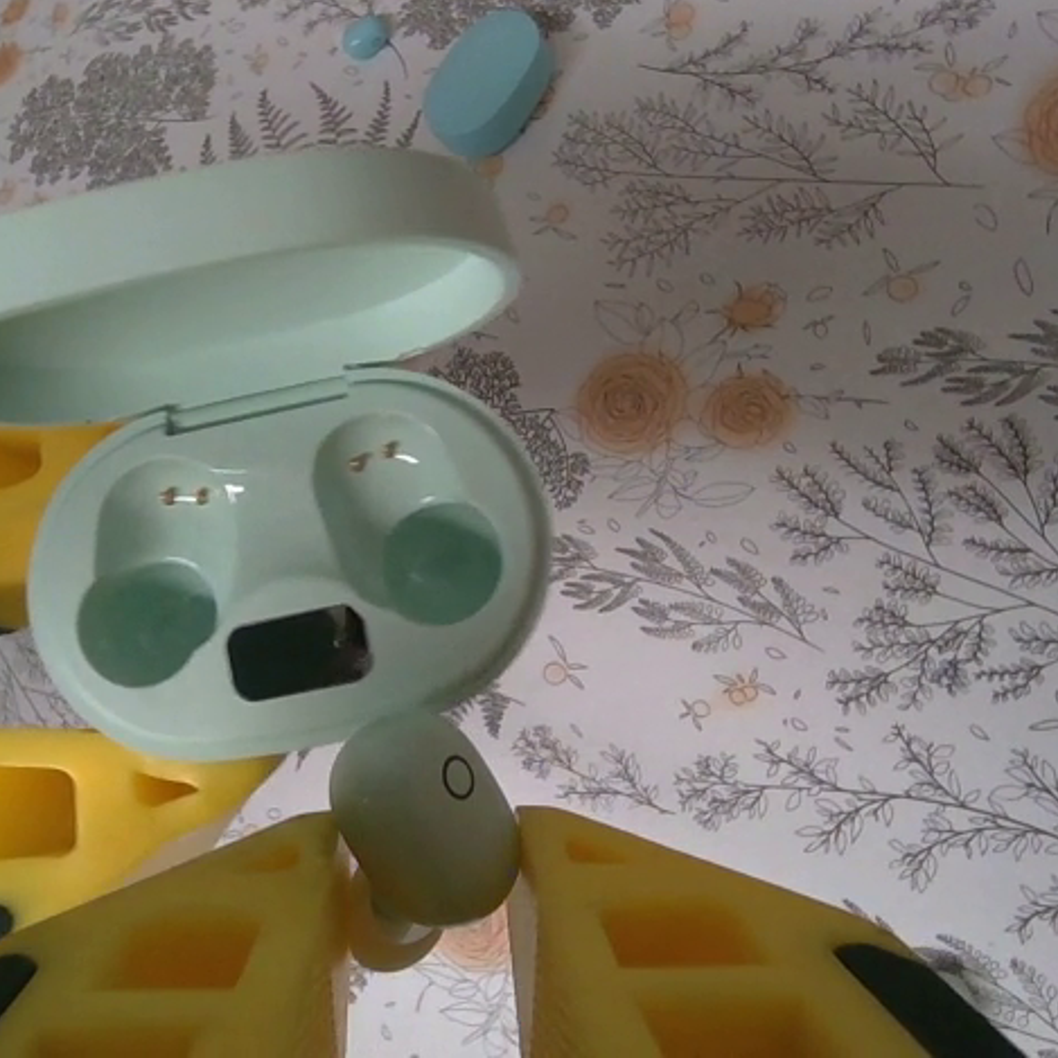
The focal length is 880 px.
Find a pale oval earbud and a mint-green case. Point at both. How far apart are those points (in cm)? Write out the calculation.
Pale oval earbud: at (425, 820), depth ≈ 7.9 cm
Mint-green case: at (219, 307), depth ≈ 8.8 cm
Offset across the image ≈ 5.2 cm
Depth offset = 8.8 - 7.9 = 0.9 cm
Total distance = √(offset across the image² + depth offset²) = √(5.2² + 0.9²) = 5.3 cm
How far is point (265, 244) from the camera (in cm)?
6.4
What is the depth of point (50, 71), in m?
0.526
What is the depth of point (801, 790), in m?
0.279
